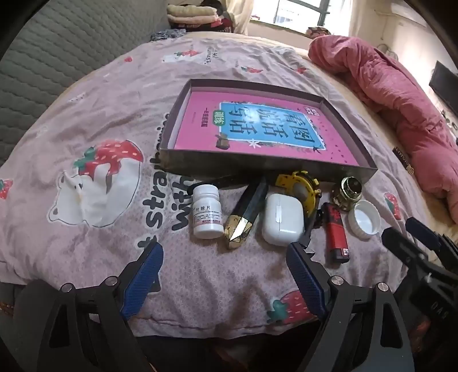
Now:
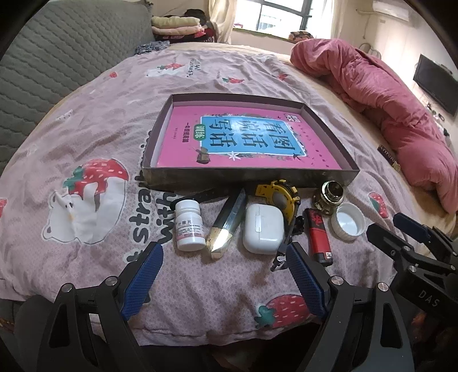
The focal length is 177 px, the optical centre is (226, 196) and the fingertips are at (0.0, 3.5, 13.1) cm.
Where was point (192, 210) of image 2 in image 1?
[211, 195]
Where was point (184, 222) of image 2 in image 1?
[203, 207]
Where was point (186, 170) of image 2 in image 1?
[205, 155]
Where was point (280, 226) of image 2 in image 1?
[300, 218]
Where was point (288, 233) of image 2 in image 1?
[308, 226]
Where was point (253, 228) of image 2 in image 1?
[273, 218]
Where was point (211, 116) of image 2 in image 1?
[230, 103]
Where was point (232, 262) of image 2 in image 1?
[249, 253]
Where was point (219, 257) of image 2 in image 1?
[237, 246]
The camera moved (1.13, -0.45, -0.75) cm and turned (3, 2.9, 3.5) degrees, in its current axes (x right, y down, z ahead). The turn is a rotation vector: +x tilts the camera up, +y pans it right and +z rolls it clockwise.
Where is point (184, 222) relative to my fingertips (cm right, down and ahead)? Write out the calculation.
Match in image 1: (203, 207)
Lens distortion: too large to triangulate
Depth ~ 16.3 cm
Right of the camera = (x - centre x) * depth / focal length = (184 - 226) * 16.3 / 177 = -3.9 cm
Down from the camera = (y - centre y) * depth / focal length = (222 - 196) * 16.3 / 177 = 2.4 cm
From the fingertips = (right, down, depth) - fingertips = (-3.9, 2.4, 16.3) - (0.0, 3.5, 13.1) = (-3.9, -1.1, 3.2) cm
Would the fingertips close on that exact spot? no
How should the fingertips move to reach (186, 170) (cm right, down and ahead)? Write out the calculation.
Match in image 1: (205, 155)
Lens distortion: small
With the camera's turn undone = (205, 155) rotated by (-3, -2.9, -3.5) degrees = (194, 166)
Parallax in x = 194 - 186 = 8 px, too small to triangulate
Depth ~ 18.2 cm
Right of the camera = (x - centre x) * depth / focal length = (186 - 226) * 18.2 / 177 = -4.1 cm
Down from the camera = (y - centre y) * depth / focal length = (170 - 196) * 18.2 / 177 = -2.7 cm
From the fingertips = (right, down, depth) - fingertips = (-4.1, -2.7, 18.2) - (0.0, 3.5, 13.1) = (-4.1, -6.2, 5.1) cm
Would the fingertips close on that exact spot? no
